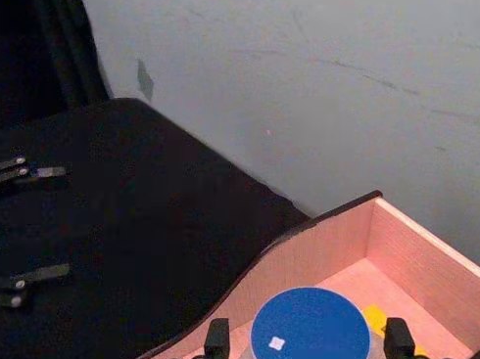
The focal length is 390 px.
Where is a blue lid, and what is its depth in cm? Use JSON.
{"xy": [311, 338], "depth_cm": 14.4}
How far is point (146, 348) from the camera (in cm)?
32.0
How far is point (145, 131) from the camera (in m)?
0.617
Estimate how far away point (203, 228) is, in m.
0.436
